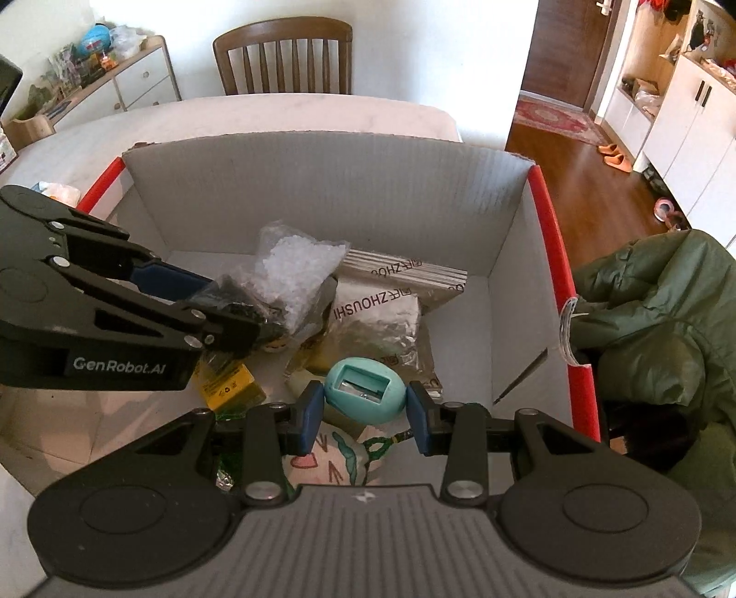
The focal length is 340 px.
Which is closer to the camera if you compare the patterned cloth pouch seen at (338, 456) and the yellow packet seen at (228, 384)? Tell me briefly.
Going with the patterned cloth pouch.

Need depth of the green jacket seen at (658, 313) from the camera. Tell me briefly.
About 34.7 cm from the camera.

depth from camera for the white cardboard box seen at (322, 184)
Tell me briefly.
Somewhere near 20.3 cm.

